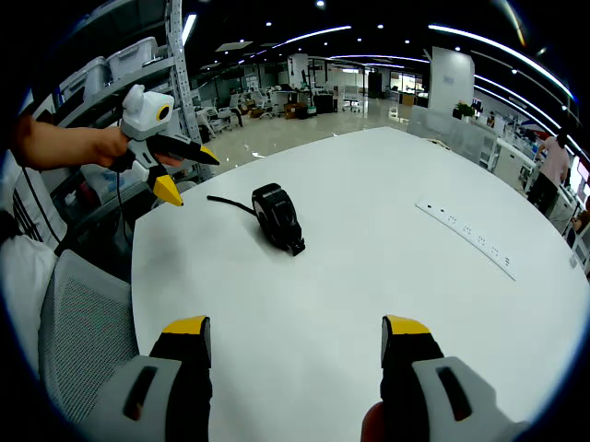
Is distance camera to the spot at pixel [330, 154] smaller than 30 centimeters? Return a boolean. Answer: false
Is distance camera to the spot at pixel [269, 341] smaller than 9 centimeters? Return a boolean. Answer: false
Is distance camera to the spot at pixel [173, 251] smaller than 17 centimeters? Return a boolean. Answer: false
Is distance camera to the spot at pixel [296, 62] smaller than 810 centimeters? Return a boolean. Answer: true
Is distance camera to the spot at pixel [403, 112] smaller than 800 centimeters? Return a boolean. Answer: true
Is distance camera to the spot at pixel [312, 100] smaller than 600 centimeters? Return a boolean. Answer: true
